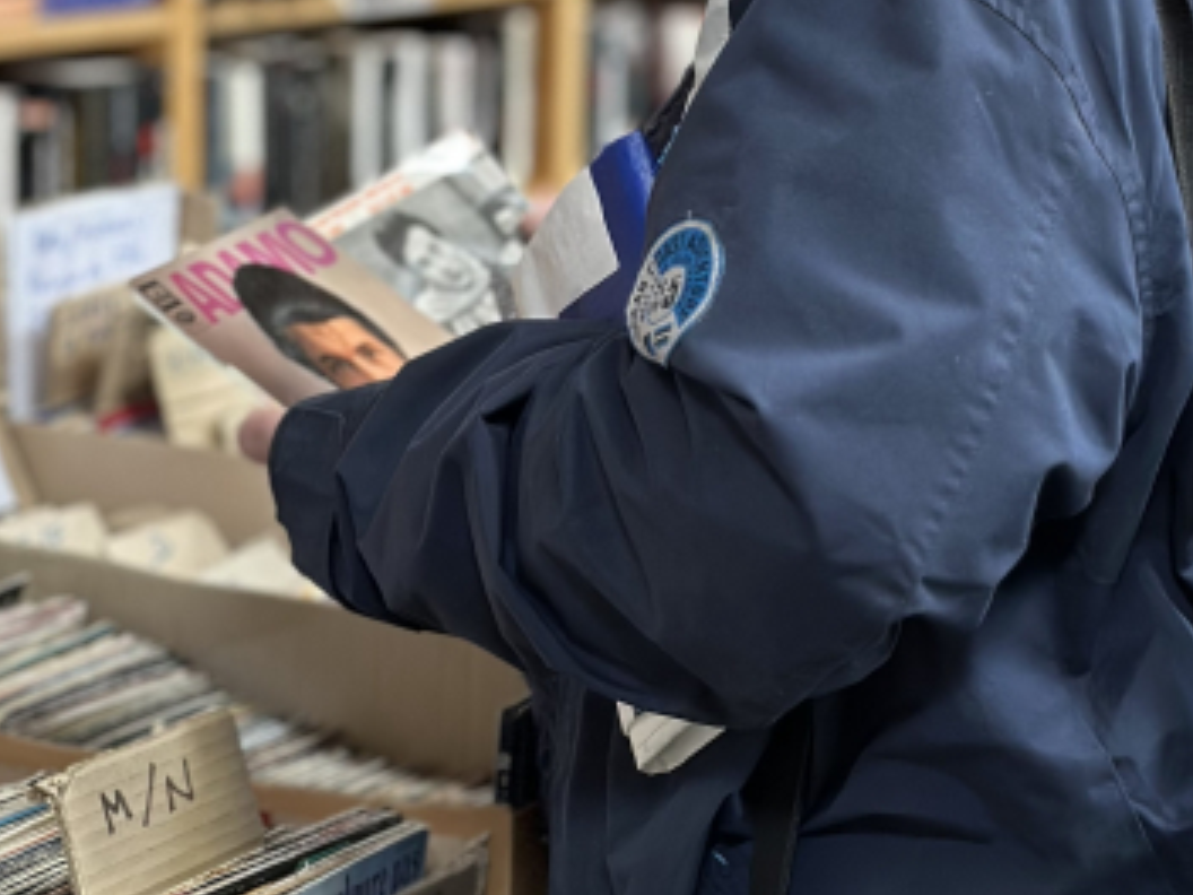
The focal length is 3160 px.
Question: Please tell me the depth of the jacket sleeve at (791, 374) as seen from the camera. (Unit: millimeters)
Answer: 1382

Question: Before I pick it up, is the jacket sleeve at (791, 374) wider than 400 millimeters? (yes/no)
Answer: no

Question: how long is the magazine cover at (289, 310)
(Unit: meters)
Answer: 0.200

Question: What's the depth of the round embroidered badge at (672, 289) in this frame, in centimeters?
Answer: 143.0

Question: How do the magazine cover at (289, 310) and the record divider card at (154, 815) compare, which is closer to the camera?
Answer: record divider card

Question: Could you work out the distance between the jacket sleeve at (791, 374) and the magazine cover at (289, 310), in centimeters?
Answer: 74.5

